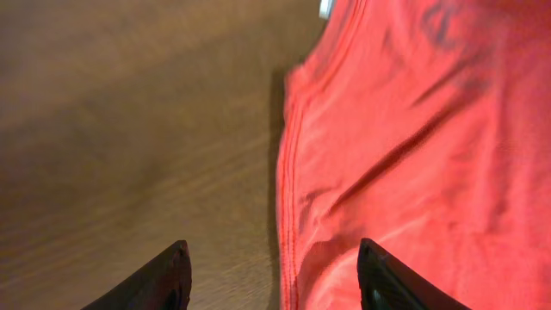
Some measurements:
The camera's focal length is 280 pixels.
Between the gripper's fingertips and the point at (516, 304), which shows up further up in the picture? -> the gripper's fingertips
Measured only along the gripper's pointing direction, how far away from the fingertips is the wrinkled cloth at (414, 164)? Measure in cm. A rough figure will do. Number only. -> 10
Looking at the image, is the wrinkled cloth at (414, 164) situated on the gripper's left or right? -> right
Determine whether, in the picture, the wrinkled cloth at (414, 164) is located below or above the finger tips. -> above
